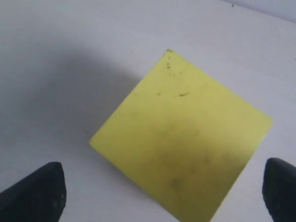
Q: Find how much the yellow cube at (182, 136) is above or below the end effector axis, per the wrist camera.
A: up: 2.5cm
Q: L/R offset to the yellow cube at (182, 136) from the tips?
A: right: 0.8cm
